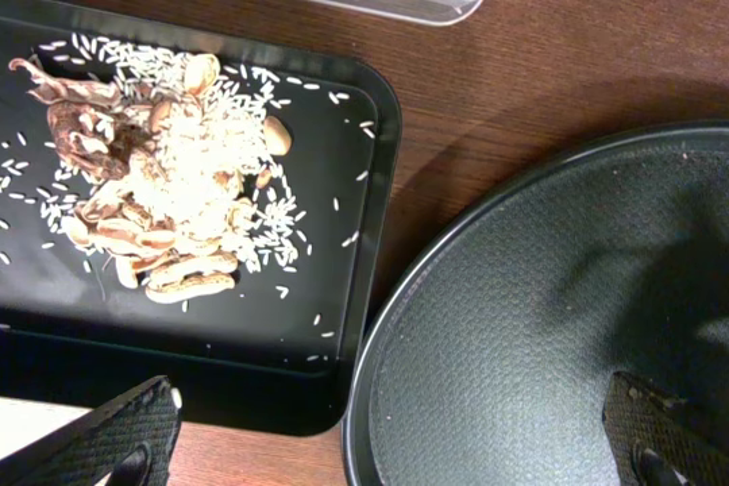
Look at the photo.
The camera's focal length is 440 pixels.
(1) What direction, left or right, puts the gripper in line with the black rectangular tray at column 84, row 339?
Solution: left
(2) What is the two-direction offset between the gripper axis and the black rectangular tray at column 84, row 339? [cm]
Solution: left by 18.0 cm, down by 8.9 cm
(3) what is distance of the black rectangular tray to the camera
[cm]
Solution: 25.2 cm
